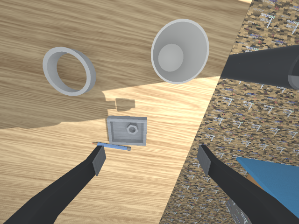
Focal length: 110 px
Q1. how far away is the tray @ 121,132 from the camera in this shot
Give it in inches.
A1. Looking through the camera, the tray @ 121,132 is about 11.6 inches away.

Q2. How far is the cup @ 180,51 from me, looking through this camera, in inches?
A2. The cup @ 180,51 lies at roughly 8.6 inches from the camera.

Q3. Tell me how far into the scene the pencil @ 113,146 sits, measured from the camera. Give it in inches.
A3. The camera sees the pencil @ 113,146 at a depth of 12.0 inches.

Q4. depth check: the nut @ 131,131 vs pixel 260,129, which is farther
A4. Looking at the nut @ 131,131 and pixel 260,129, the one further back is pixel 260,129.

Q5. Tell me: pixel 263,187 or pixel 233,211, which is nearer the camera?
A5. Of pixel 263,187 and pixel 233,211, the camera is closer to pixel 263,187.

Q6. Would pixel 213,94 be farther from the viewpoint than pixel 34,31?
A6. yes

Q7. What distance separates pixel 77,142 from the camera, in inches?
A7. From where the picture was taken, pixel 77,142 is about 12.3 inches away.

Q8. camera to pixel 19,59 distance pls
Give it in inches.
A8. The range from the camera to pixel 19,59 is 9.1 inches.

